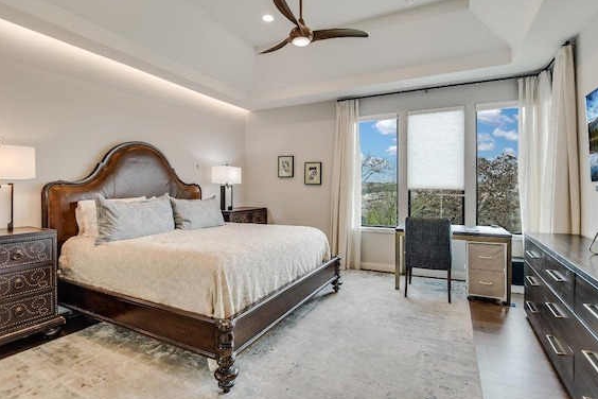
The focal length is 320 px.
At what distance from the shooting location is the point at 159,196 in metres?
4.41

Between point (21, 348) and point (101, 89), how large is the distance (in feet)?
9.04

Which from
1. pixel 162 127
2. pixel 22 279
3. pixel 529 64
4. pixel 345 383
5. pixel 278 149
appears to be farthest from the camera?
pixel 278 149

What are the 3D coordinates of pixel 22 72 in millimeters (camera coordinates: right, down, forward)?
(-2699, -1242, 3143)

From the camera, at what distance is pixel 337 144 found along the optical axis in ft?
17.4

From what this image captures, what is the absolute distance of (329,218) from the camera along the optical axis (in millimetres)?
5545

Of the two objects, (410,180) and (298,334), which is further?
(410,180)

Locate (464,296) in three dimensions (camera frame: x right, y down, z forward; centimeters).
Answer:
(202, 117, 392)

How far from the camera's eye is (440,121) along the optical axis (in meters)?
4.71

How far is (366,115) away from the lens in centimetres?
525

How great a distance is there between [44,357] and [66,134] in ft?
7.26

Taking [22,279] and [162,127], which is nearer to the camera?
[22,279]

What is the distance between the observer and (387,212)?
523 centimetres

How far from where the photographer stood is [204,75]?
15.2 feet

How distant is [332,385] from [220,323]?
0.86m

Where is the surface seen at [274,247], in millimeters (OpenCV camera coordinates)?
(-221, 428, 2896)

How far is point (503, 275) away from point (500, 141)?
1924 mm

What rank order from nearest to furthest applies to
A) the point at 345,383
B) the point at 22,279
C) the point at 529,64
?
the point at 345,383 → the point at 22,279 → the point at 529,64

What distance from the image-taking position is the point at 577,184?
307 centimetres

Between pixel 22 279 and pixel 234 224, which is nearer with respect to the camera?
pixel 22 279

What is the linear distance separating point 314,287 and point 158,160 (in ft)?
8.96

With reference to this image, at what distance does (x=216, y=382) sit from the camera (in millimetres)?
2223

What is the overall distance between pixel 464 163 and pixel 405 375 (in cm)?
332
